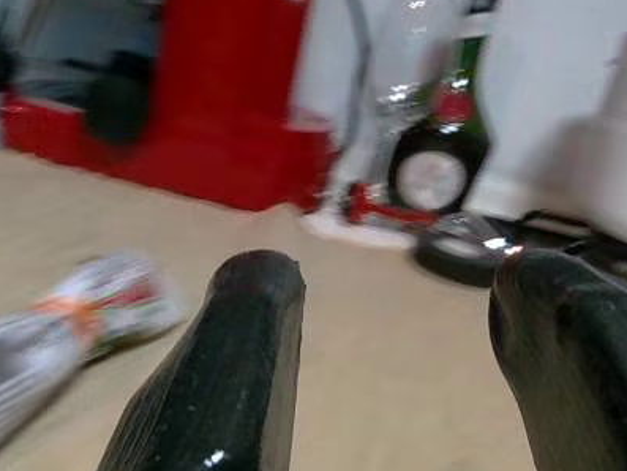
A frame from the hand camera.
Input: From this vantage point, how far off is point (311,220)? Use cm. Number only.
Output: 50.5
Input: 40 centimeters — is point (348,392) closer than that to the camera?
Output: Yes.
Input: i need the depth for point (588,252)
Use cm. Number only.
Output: 54.9
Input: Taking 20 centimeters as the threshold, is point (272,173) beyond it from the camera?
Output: Yes.
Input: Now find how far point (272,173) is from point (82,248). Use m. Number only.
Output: 0.182
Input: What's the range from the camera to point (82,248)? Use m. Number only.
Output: 0.339
